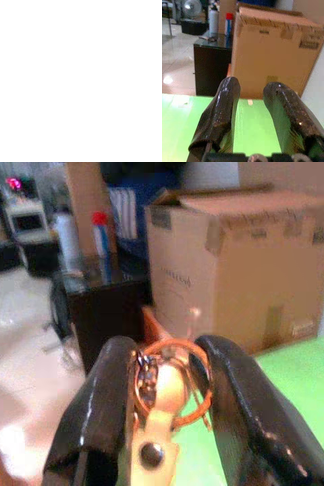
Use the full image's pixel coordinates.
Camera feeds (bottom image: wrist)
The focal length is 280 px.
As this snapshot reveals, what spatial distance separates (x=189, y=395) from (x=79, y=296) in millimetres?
825

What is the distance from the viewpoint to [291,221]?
1.772ft

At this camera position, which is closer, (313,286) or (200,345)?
(200,345)

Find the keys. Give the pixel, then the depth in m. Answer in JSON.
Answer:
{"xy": [161, 392], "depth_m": 0.089}

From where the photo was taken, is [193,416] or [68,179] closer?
[193,416]

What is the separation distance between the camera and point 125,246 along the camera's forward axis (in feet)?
3.76

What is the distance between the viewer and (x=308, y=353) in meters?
0.64

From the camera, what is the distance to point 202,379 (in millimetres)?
88

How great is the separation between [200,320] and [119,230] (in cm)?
68.6

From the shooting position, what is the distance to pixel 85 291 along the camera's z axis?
86.3cm

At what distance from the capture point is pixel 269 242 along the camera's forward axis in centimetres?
53.9

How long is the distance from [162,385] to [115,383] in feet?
0.09

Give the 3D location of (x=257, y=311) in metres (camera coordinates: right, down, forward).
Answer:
(0.206, -0.028, 0.609)

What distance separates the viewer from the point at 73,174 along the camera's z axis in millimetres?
1005

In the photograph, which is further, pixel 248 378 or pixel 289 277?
pixel 289 277

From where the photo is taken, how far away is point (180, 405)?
3.42 inches

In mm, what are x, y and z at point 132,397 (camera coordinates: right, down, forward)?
(-8, 20, 75)

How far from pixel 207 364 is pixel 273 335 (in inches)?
24.97
